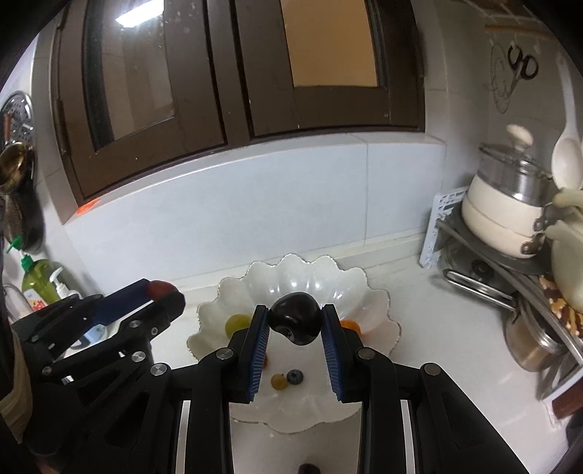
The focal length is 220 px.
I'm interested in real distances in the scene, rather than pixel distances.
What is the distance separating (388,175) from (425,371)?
35.7cm

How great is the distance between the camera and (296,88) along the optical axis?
0.988ft

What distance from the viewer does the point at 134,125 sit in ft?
0.910

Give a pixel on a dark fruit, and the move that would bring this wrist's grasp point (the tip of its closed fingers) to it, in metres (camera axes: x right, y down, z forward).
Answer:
(296, 316), offset (0.000, -0.003, -0.018)

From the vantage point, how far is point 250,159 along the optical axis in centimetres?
29.8

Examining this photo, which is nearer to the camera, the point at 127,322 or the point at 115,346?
the point at 115,346

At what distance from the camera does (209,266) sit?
38.7cm

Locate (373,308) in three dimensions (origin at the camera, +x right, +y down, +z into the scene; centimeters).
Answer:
(11.4, 8.4, 30.5)

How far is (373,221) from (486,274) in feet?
0.895

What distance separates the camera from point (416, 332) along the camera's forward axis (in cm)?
30.7

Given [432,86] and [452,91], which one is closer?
[452,91]

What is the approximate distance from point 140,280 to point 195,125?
11.20 inches

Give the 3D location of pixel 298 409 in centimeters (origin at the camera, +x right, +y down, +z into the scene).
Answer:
(0.4, 19.2, 22.3)

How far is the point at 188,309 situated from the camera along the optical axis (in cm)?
40.6

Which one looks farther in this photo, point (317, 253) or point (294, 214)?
point (317, 253)

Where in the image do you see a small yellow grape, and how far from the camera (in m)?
(279, 381), 0.256 m

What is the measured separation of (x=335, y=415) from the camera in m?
0.185

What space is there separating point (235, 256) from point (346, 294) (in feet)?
0.659

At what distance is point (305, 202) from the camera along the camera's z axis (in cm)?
35.3
